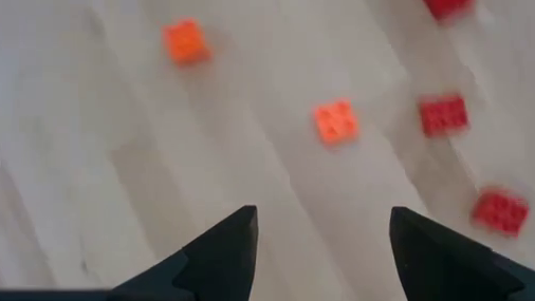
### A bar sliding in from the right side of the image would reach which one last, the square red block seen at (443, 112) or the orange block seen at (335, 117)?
The orange block

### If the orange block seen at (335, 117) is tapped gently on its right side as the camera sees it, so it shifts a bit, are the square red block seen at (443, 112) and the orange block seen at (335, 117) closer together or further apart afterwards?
Further apart

